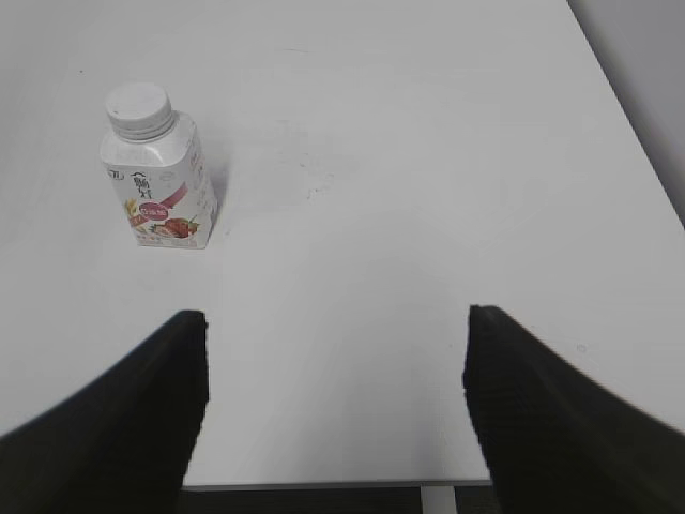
longest side of the bottle (millimeters): 126
the bottle real width (millimeters): 63
the bottle z distance from camera (millimeters): 363
